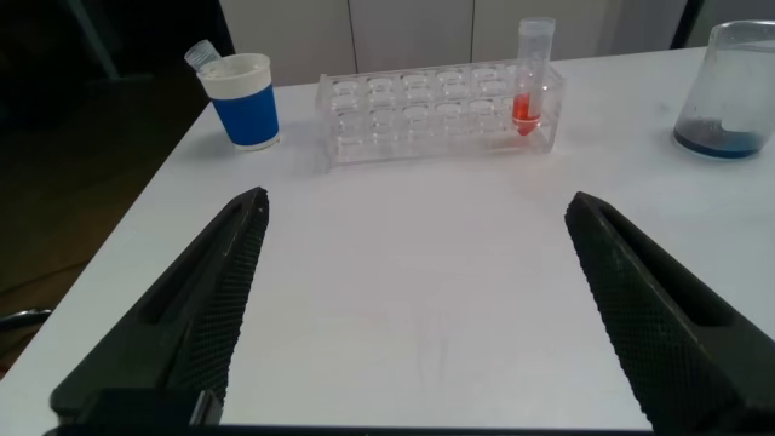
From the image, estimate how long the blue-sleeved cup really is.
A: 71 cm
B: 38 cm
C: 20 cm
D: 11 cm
D

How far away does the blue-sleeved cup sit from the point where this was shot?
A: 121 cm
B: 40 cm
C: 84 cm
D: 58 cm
B

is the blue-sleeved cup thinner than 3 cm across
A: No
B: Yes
A

